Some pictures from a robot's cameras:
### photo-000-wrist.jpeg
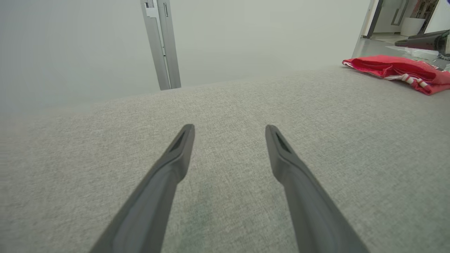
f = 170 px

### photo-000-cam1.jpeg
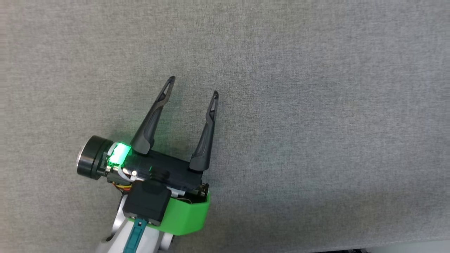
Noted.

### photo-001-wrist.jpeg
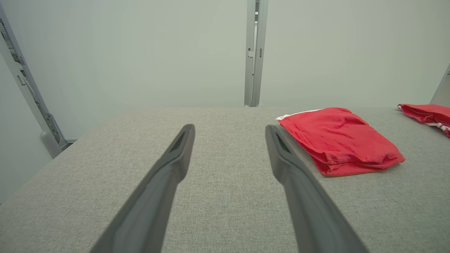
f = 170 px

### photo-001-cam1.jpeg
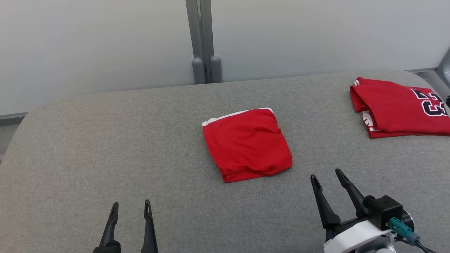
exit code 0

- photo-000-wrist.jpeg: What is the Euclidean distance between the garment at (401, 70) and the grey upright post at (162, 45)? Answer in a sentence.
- As the crow flies, the garment at (401, 70) to the grey upright post at (162, 45) is 59.9 centimetres.
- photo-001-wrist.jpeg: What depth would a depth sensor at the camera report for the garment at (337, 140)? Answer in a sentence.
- The garment at (337, 140) lies at roughly 28.8 centimetres from the camera.
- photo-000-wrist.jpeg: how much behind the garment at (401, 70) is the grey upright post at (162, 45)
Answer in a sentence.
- Subtracting the depth of the garment at (401, 70) from that of the grey upright post at (162, 45) gives 23.4 centimetres.
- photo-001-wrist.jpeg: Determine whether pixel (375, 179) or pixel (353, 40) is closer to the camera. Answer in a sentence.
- Of pixel (375, 179) and pixel (353, 40), the shallower in depth is pixel (375, 179).
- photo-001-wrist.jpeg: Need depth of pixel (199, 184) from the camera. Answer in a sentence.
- The camera is separated from pixel (199, 184) by 25.8 centimetres.
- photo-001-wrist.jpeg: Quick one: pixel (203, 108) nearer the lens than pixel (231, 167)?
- No.
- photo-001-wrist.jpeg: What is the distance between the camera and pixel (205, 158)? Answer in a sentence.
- From the lens, pixel (205, 158) is about 30.4 centimetres away.
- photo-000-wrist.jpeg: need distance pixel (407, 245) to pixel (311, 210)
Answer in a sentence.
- distance from pixel (407, 245) to pixel (311, 210) is roughly 9.5 centimetres
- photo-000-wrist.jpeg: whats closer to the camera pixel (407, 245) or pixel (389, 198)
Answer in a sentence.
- Of the two, pixel (407, 245) and pixel (389, 198), the one nearest the camera is pixel (407, 245).
